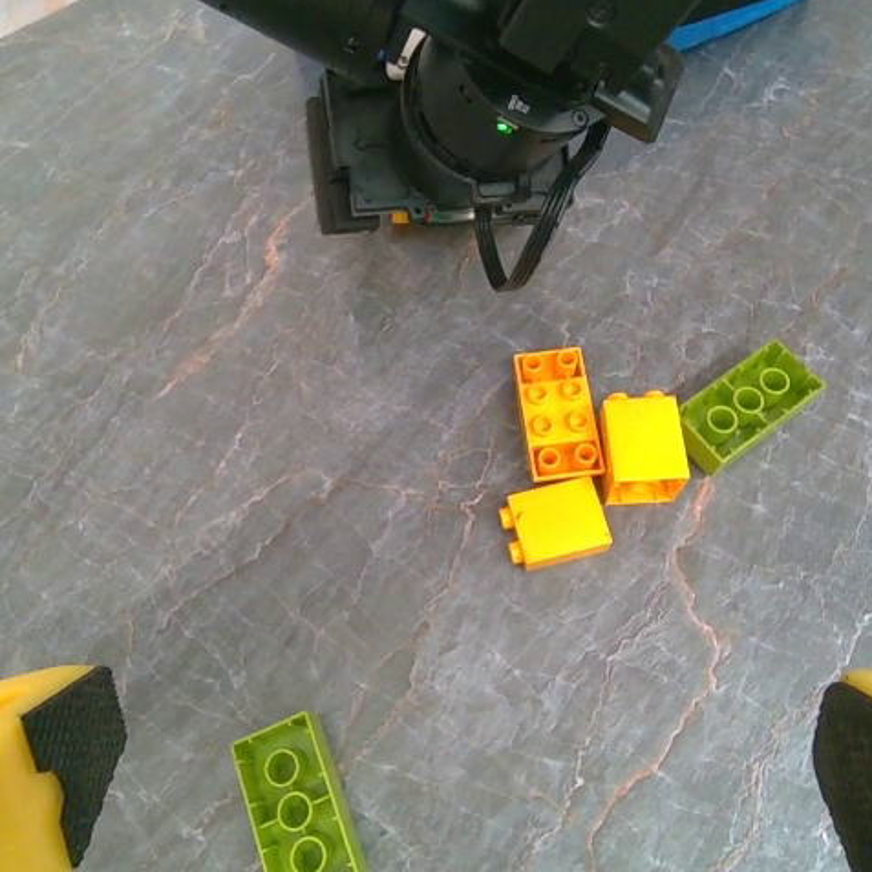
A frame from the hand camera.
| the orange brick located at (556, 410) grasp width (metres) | 0.034 |
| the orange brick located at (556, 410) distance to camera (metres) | 0.327 |
